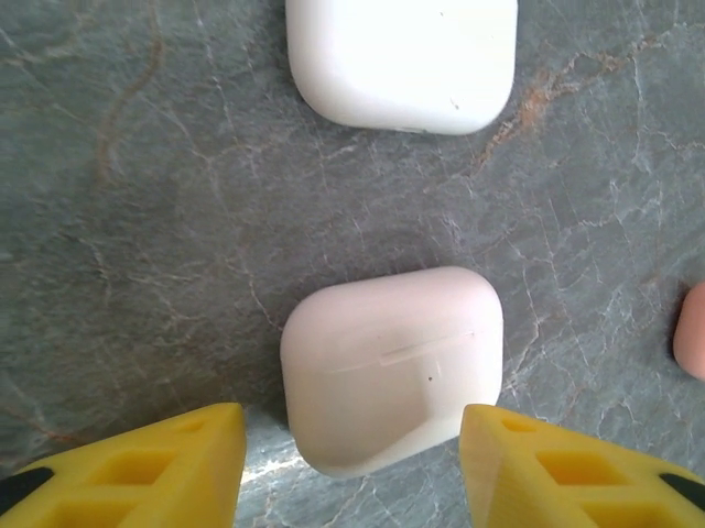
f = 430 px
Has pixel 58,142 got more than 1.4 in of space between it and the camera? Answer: Yes
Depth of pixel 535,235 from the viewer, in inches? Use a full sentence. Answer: The range from the camera to pixel 535,235 is 5.7 in.
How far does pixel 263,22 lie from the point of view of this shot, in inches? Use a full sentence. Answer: From where the picture was taken, pixel 263,22 is about 3.7 in away.
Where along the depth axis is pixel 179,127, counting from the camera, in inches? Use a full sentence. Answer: The range from the camera to pixel 179,127 is 3.5 in.
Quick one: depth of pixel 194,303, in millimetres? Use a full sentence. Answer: The camera is separated from pixel 194,303 by 92 mm.
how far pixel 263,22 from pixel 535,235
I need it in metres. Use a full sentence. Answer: The actual distance between pixel 263,22 and pixel 535,235 is close to 0.105 m.
